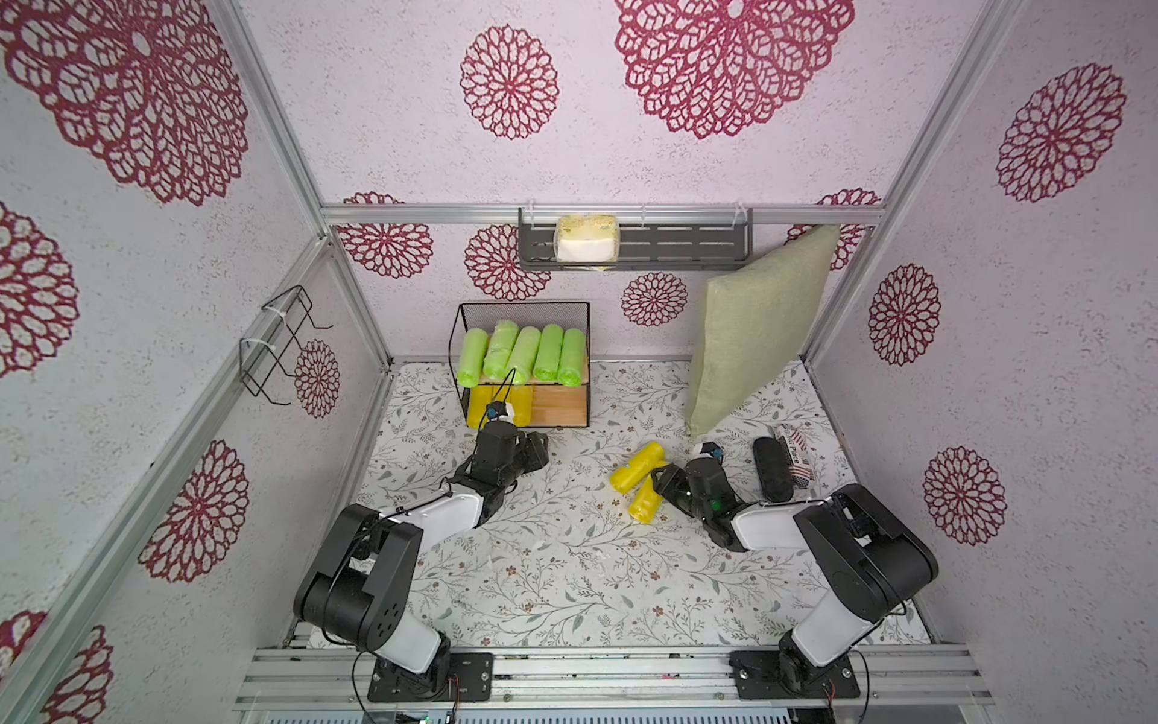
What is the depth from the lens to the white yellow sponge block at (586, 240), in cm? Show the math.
Real span: about 11.6 cm
Opposite edges: (586, 212), (586, 268)
Span in the image = 268 - 212 = 56 px
Focal length: about 450 px
Distance from the camera = focal length * real span / span in the image = 450 * 11.6 / 56 = 93.2 cm
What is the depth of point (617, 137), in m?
0.850
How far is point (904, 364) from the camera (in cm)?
93.3
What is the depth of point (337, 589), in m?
0.456
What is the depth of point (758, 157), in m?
0.878
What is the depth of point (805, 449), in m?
1.034
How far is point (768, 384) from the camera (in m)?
1.179
